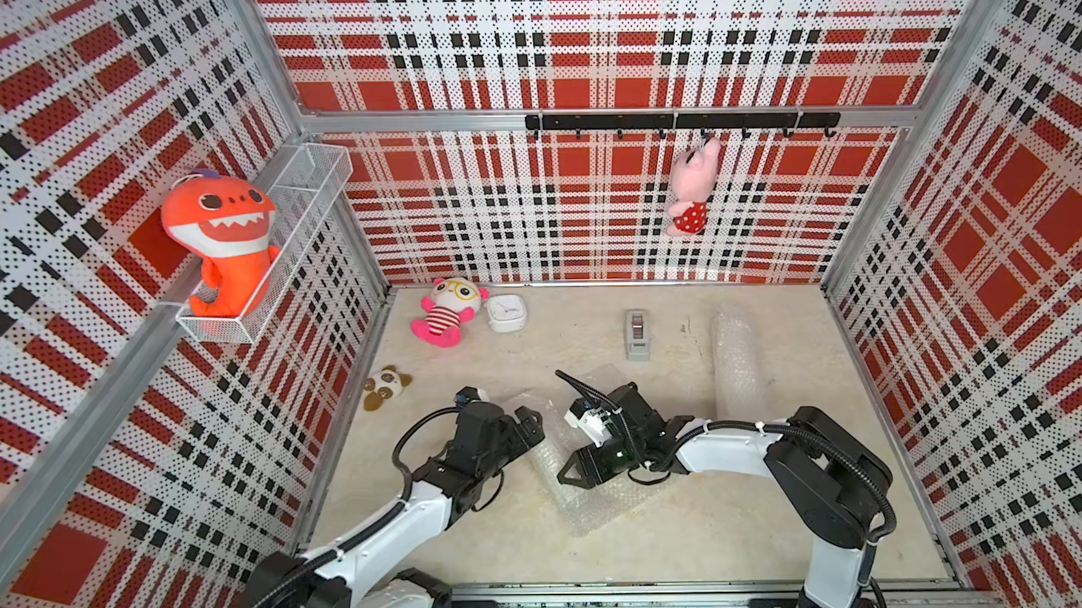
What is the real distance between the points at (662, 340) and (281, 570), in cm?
85.3
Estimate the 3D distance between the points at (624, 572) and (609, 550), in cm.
4.1
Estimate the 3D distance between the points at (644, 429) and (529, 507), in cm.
30.1
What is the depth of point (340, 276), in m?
1.102
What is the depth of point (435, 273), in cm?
126.5
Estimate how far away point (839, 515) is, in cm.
47.7
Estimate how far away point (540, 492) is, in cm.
89.2
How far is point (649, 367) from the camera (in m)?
1.078
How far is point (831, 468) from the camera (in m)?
0.528
